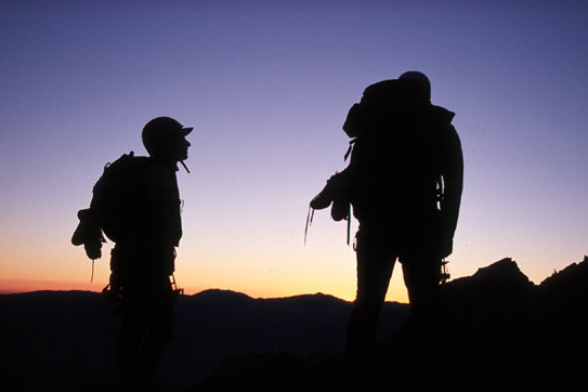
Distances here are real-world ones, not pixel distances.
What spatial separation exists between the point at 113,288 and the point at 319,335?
74.1m

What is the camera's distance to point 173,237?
3421 millimetres

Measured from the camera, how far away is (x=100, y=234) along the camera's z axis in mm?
3785

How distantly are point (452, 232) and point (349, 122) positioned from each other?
99 centimetres

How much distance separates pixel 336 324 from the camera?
79204 millimetres

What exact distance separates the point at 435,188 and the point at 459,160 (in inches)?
8.8

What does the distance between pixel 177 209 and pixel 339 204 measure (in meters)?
1.26

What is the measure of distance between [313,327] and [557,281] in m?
75.4

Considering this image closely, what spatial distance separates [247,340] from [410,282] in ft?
263

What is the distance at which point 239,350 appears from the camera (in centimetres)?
7327

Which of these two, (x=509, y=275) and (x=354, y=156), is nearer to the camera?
(x=354, y=156)

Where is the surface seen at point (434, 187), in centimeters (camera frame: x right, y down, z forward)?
(88, -5, 281)

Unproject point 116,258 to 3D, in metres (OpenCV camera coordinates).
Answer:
(-1.37, 0.48, 3.47)

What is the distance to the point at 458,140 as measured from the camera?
2806mm

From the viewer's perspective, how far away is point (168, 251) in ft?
11.0

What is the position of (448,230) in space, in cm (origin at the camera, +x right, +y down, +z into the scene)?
(95, 21, 275)

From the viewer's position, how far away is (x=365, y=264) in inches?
112

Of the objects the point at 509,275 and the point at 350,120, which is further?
the point at 509,275

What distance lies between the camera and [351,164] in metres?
3.02

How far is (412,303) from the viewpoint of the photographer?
271 cm
